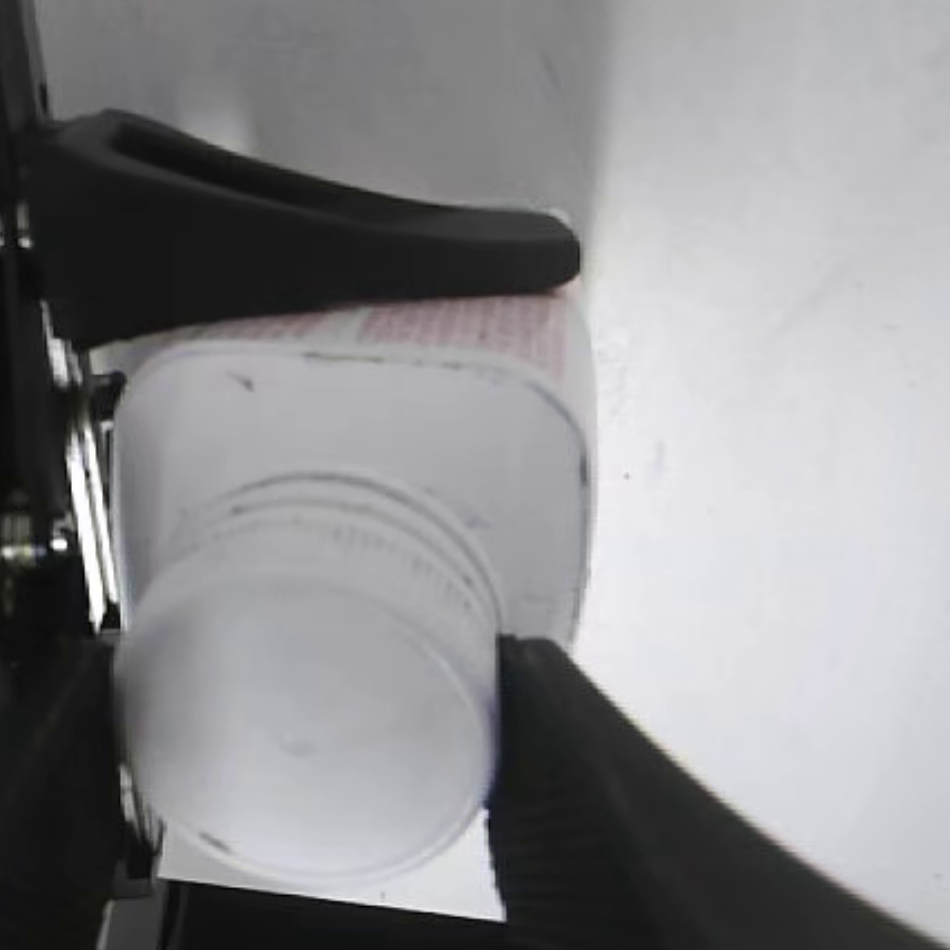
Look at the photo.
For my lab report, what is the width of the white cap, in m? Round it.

Around 0.04 meters

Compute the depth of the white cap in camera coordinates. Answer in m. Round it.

Around 0.10 meters

